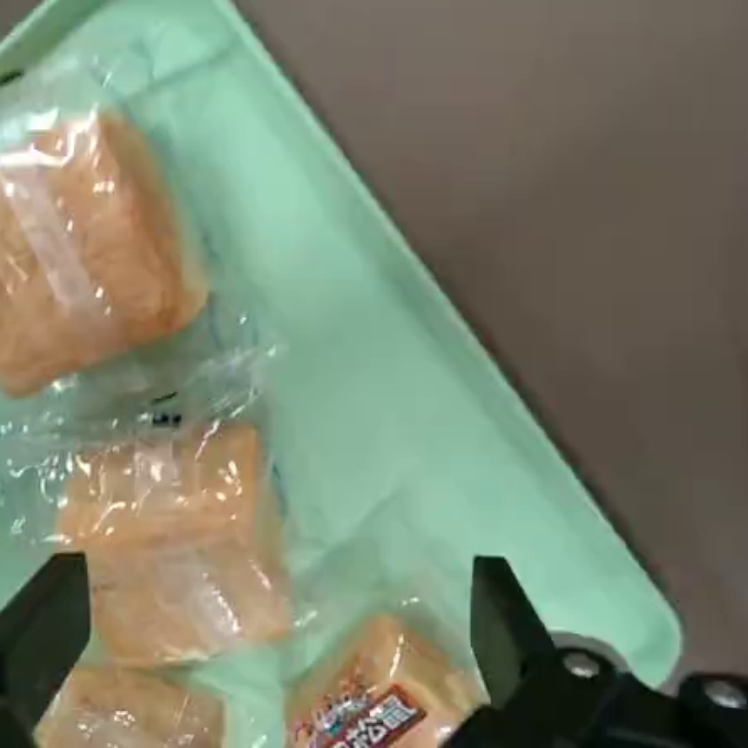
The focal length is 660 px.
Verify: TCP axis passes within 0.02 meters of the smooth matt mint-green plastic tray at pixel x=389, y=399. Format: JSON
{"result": false}
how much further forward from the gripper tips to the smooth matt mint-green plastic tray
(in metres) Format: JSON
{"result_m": 0.116}
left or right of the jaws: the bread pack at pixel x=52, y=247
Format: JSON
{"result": "left"}
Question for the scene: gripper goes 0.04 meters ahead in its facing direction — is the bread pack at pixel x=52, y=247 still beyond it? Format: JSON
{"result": true}
